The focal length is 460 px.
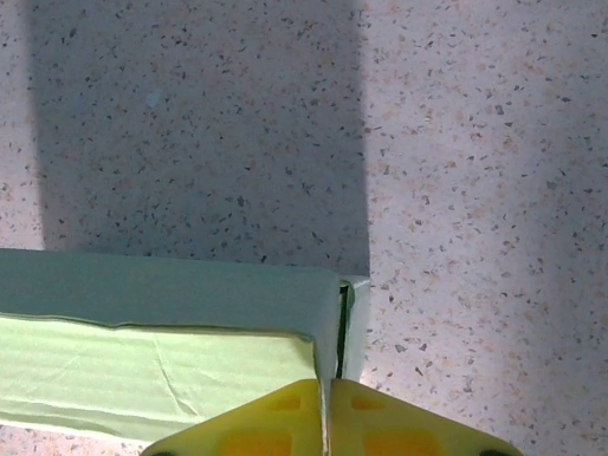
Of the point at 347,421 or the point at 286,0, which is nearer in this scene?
the point at 347,421

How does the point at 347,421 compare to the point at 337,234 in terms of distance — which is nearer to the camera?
the point at 347,421

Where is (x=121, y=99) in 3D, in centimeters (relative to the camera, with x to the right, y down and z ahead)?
(-9.3, -6.6, 23.9)

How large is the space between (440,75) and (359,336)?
0.404 ft

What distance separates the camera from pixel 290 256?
0.690ft

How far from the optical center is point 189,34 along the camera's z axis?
238 millimetres

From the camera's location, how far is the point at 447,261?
19.7 cm

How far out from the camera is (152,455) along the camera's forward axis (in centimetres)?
6.4

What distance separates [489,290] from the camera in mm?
192

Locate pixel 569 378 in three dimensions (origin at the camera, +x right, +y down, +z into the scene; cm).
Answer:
(10.7, 6.1, 18.1)

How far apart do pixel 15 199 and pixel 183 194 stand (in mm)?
93

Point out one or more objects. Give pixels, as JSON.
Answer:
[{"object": "paper box", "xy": [116, 358]}]

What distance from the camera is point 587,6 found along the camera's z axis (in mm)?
202

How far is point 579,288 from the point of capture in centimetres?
18.5

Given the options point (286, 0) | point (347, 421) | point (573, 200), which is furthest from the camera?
point (286, 0)

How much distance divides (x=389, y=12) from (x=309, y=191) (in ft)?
0.311

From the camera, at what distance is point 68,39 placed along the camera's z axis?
0.825 ft
